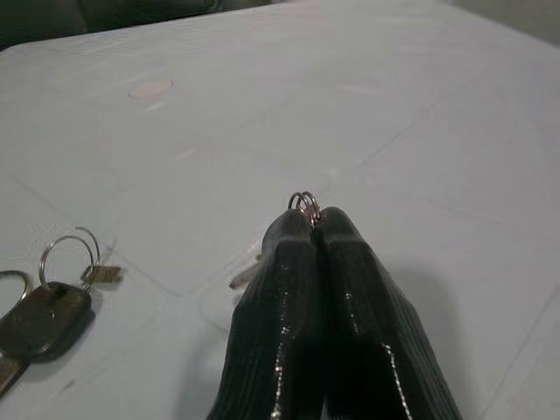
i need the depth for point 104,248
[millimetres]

188 millimetres

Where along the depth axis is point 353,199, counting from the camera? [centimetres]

19.4 centimetres

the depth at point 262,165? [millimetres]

234 millimetres

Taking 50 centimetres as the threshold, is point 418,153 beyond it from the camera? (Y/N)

N

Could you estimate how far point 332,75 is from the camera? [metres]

0.350 metres

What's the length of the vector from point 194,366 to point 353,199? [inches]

4.5 inches

